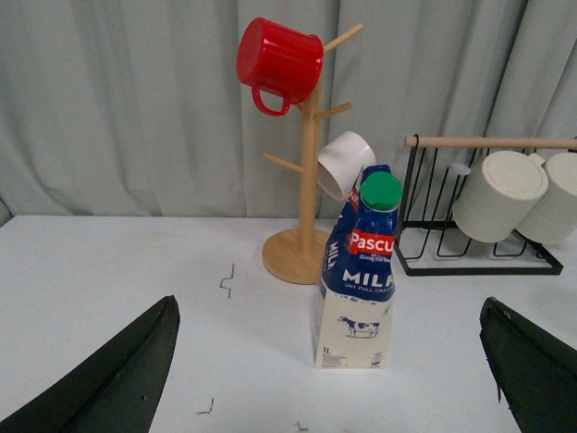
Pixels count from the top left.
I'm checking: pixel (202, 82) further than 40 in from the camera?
nope
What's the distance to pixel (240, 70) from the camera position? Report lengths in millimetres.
388 mm
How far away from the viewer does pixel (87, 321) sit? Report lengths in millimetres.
435 mm
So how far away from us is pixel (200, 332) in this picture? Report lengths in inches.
16.6 in
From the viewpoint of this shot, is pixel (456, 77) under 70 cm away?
yep
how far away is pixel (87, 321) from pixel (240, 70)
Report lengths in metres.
0.339 m
